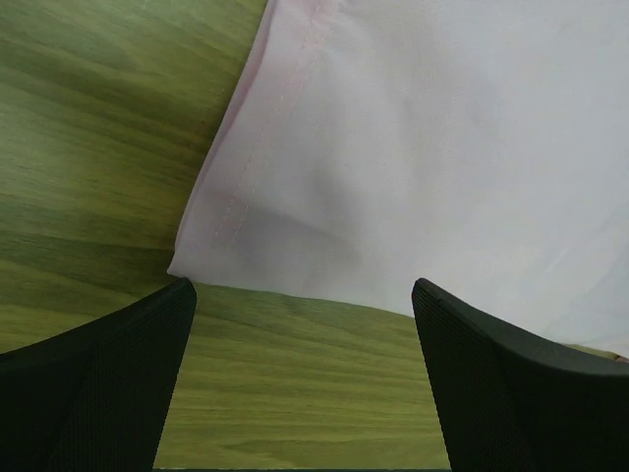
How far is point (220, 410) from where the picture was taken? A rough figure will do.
About 19 cm.
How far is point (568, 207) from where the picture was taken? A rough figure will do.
About 22 cm.
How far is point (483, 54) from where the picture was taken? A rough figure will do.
About 16 cm.
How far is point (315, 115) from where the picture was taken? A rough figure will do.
About 15 cm.
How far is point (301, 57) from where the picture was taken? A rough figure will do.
About 14 cm.
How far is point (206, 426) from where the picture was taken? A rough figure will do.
About 19 cm.
